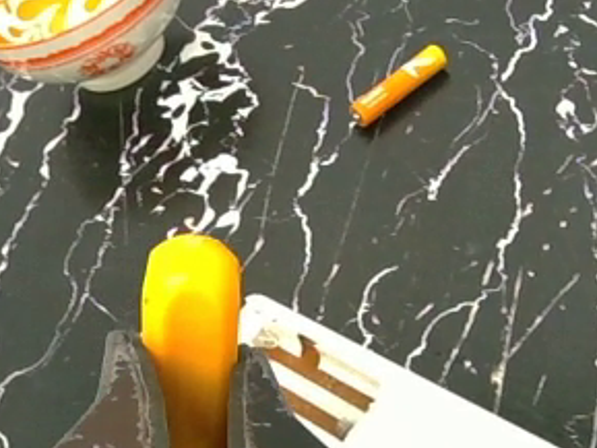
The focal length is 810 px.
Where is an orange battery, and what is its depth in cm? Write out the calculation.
Pixel: (393, 89)
Edge pixels: (355, 118), (443, 52)
Apparent size = √((443 − 355)² + (118 − 52)²) = 110 px
Actual size ≈ 4.4 cm
Distance = focal length × actual size ÷ apparent size = 810 × 4.4 ÷ 110 = 32.4 cm
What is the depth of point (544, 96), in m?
0.30
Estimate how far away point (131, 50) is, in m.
0.35
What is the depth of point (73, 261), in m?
0.34
